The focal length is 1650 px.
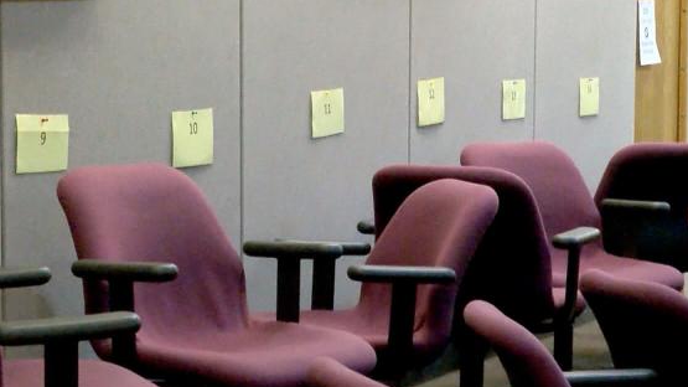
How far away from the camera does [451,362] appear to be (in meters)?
6.33

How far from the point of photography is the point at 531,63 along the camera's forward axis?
6.80 meters

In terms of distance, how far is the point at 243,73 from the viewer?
5057 mm

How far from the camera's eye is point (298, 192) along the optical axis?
5353mm

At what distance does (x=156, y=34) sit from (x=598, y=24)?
10.1 ft

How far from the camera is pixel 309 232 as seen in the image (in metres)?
5.43

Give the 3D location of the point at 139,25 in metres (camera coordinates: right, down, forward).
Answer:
(-0.57, -0.47, 4.64)

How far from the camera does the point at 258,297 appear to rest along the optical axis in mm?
5248

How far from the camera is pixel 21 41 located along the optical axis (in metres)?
4.23

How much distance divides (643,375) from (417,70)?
2712 mm

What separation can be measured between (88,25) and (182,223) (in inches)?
23.4

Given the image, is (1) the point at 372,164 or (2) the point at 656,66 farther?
(2) the point at 656,66

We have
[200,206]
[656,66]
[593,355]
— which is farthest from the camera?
[656,66]

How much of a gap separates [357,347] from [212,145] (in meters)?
1.02

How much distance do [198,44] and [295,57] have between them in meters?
0.50

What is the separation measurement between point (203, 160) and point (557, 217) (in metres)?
1.53

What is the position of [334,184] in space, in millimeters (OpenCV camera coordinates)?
(-33, -31, 5539)

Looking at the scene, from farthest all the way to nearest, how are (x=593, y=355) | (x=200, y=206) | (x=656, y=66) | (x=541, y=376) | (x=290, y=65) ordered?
(x=656, y=66)
(x=593, y=355)
(x=290, y=65)
(x=200, y=206)
(x=541, y=376)

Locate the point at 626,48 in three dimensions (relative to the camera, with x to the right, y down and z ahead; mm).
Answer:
(1294, -661, 7565)

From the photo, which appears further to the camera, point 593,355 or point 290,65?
point 593,355

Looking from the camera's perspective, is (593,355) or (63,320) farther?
(593,355)

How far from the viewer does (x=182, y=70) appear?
481 cm

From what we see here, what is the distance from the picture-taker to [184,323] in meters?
4.37
